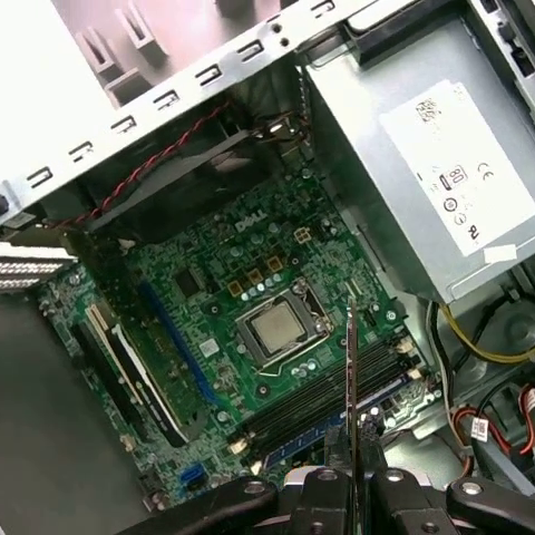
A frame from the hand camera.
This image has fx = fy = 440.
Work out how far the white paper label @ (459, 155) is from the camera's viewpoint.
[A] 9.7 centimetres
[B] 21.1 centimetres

B

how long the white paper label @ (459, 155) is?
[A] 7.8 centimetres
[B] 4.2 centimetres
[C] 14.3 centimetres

A

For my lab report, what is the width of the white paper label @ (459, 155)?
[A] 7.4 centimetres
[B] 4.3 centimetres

B

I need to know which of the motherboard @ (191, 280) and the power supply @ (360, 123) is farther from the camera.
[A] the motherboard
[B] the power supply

A

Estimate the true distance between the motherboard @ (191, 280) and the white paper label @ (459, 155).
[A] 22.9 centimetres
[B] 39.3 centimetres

A

